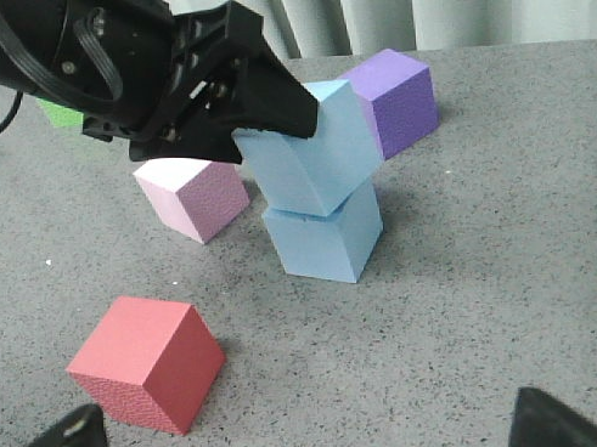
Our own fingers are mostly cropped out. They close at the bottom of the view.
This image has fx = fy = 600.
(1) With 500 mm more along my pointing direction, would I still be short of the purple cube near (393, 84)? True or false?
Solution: False.
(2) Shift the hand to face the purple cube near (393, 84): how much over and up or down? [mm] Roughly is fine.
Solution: 66 to the right and 47 up
